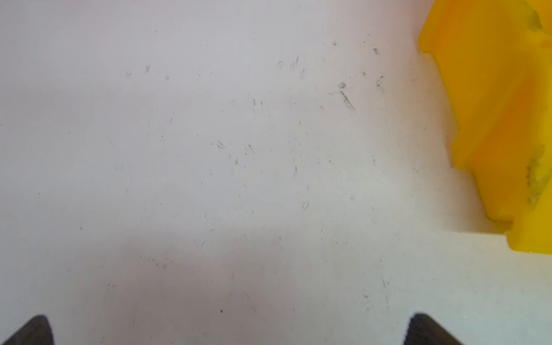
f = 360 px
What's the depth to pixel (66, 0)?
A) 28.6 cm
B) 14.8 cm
A
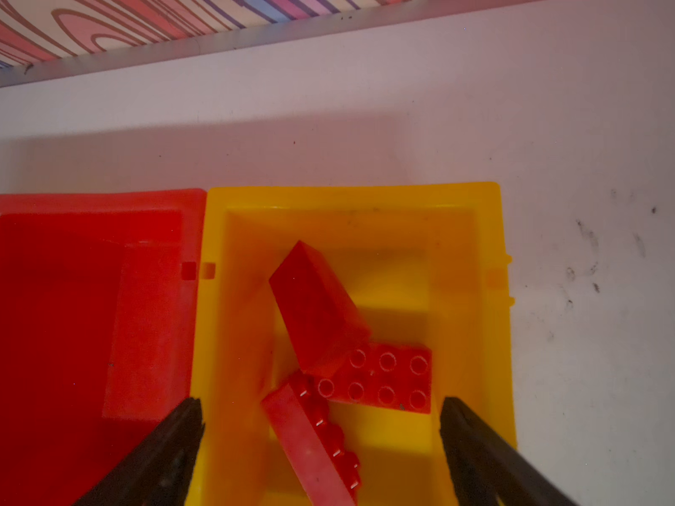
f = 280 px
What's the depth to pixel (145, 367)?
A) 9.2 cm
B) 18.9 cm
B
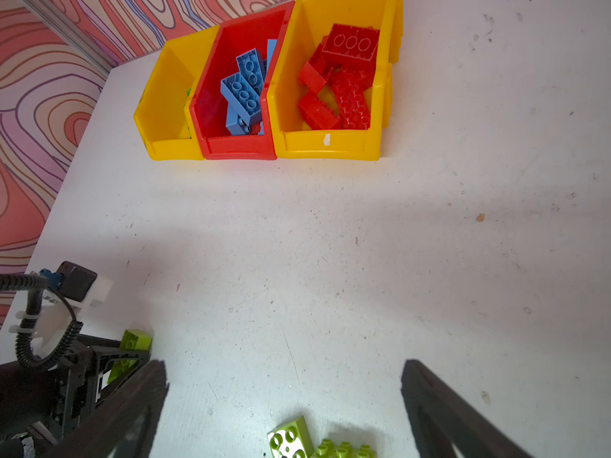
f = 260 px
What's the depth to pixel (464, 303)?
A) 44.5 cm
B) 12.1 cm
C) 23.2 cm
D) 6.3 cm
C
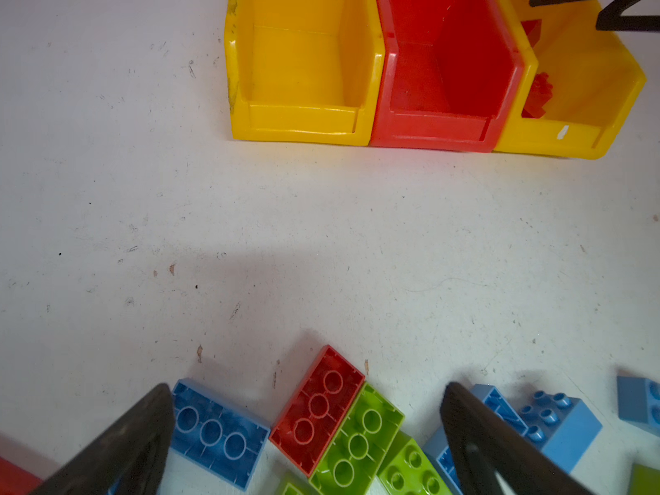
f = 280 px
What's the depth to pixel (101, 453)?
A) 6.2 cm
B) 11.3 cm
A
